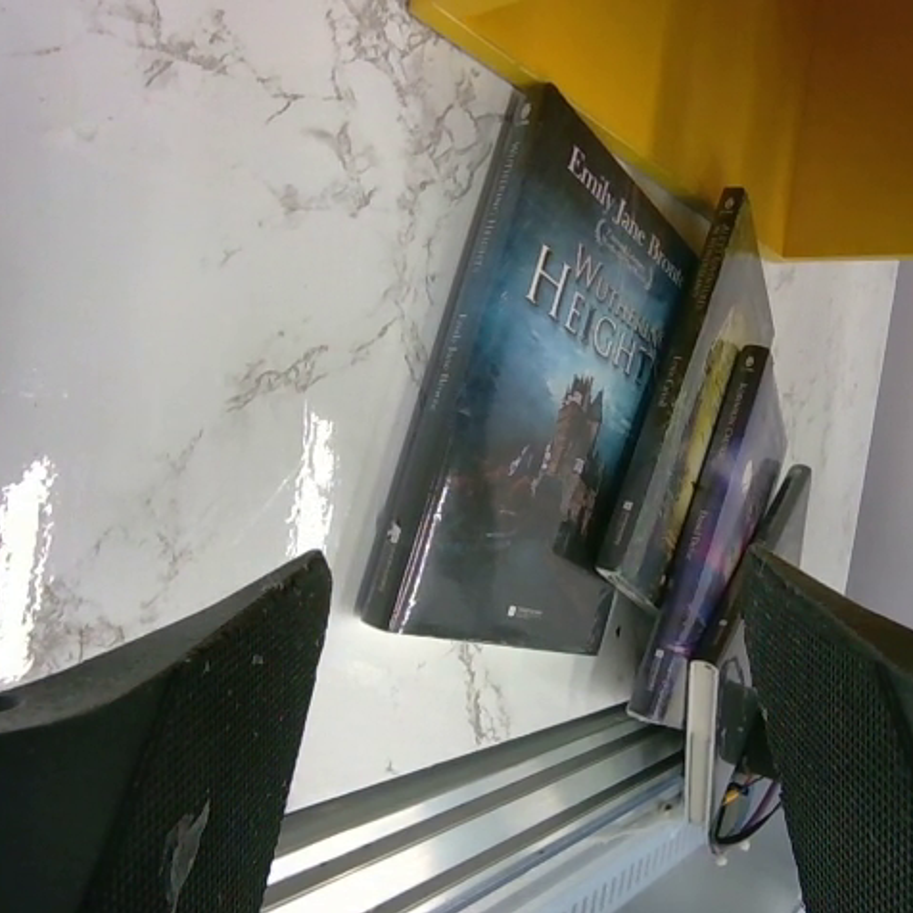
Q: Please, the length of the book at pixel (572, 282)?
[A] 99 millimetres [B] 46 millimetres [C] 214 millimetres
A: [C] 214 millimetres
